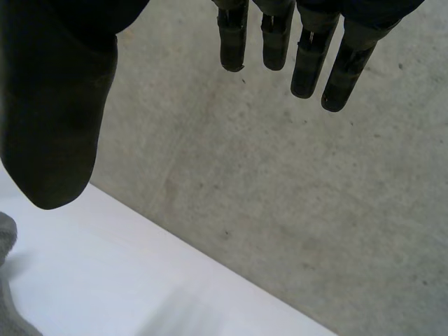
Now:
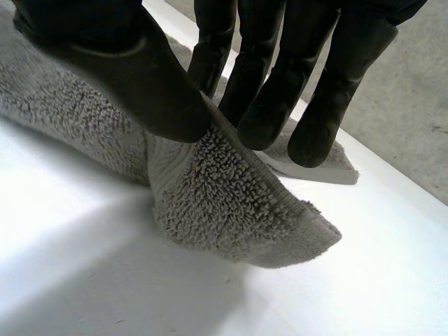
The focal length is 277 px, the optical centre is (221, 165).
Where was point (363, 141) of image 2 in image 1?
[254, 281]
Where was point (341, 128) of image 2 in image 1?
[234, 271]
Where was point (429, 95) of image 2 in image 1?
[294, 240]
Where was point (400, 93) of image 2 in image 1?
[274, 239]
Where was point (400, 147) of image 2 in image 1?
[284, 283]
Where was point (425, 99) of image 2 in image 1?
[292, 243]
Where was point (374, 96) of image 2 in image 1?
[255, 242]
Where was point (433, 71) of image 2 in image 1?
[292, 222]
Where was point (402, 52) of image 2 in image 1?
[268, 208]
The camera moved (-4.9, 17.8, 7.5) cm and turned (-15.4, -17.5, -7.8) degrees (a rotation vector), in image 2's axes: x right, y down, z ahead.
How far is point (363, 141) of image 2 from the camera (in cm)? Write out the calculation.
In image 1: (254, 281)
Lens distortion: small
Corrected for the turn = (254, 281) rotated by (15.4, 17.5, 7.8) degrees = (328, 215)
Disparity in y = 215 − 141 = 74 px
Pixels from centre = 215 − 165 = 50 px
Depth = (focal length × move down − pixels from centre × move ahead) ÷ disparity = (277 × 17.8 − 50 × 7.5) ÷ 74 = (4930.6 − 375) ÷ 74 = 4555.6 ÷ 74 = 61.6 cm
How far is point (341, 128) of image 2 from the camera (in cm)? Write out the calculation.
In image 1: (234, 271)
Lens distortion: small
Corrected for the turn = (234, 271) rotated by (15.4, 17.5, 7.8) degrees = (309, 202)
Disparity in y = 202 − 128 = 74 px
Pixels from centre = 202 − 165 = 37 px
Depth = (focal length × move down − pixels from centre × move ahead) ÷ disparity = (277 × 17.8 − 37 × 7.5) ÷ 74 = (4930.6 − 277.5) ÷ 74 = 4653.1 ÷ 74 = 62.9 cm
